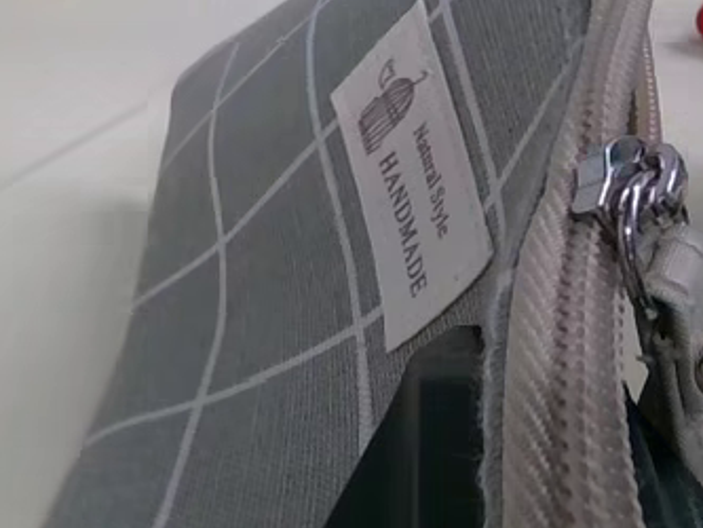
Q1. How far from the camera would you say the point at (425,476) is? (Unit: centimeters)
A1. 6.7 cm.

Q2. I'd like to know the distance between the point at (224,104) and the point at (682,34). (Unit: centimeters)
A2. 21.1 cm.

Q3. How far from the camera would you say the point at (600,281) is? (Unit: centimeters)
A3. 7.1 cm.

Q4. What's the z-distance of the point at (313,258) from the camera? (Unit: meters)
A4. 0.141 m.

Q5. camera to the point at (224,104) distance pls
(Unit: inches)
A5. 7.8 in.

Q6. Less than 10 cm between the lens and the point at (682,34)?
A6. No.

